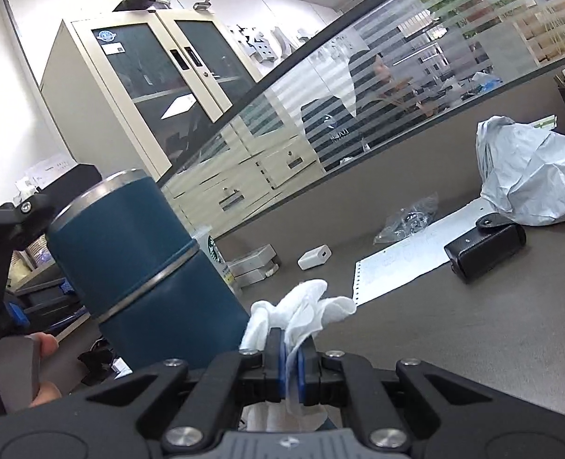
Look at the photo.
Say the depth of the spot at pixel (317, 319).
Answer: about 123 mm
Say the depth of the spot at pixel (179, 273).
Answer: about 137 mm
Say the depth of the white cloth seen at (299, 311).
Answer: about 126 mm
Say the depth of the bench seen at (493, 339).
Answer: about 210 mm
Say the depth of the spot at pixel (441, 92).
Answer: about 448 mm
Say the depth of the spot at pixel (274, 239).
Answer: about 748 mm
